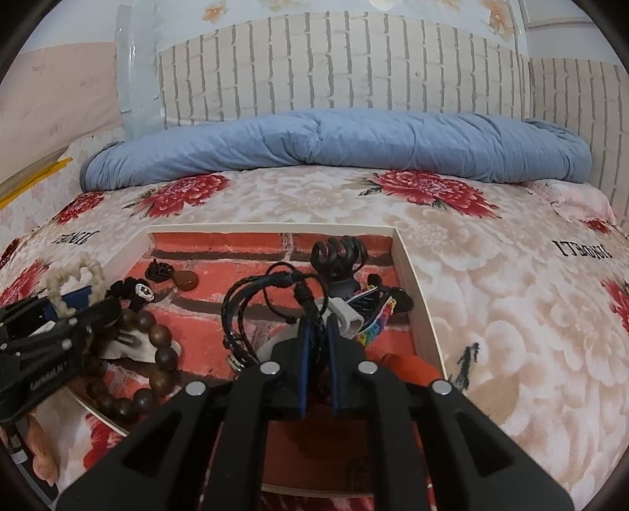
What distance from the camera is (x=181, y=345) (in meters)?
0.165

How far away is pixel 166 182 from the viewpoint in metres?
0.612

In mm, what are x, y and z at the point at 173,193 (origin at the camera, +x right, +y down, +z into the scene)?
(-332, -150, 483)

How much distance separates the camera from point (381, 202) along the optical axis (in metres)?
0.375

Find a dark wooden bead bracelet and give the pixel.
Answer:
(157,354)

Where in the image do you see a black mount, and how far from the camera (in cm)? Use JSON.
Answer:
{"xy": [340, 256], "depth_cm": 19.6}

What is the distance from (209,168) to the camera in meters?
0.593

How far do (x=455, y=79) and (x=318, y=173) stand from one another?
840 mm

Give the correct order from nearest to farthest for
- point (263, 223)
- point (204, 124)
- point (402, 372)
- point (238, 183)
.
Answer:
1. point (402, 372)
2. point (263, 223)
3. point (238, 183)
4. point (204, 124)

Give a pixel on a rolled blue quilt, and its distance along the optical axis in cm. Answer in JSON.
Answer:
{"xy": [338, 146], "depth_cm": 54.5}

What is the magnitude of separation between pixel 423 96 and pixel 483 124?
1.236 feet

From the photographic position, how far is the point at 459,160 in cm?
50.5

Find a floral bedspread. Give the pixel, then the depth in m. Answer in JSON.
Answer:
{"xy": [511, 315], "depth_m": 0.169}

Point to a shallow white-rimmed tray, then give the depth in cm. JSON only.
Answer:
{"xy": [417, 299], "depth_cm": 17.3}

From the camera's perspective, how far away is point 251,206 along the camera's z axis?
39.1 cm

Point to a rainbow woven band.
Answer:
(379, 320)

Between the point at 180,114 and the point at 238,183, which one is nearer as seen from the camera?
the point at 238,183

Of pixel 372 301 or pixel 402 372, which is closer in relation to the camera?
pixel 402 372

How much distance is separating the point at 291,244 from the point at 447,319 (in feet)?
0.594

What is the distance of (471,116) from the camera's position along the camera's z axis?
0.556 m

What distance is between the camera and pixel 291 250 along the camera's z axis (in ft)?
0.897

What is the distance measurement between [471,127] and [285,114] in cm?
55.4

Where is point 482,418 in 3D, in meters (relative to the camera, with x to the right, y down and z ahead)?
(0.048, 0.046, 0.045)
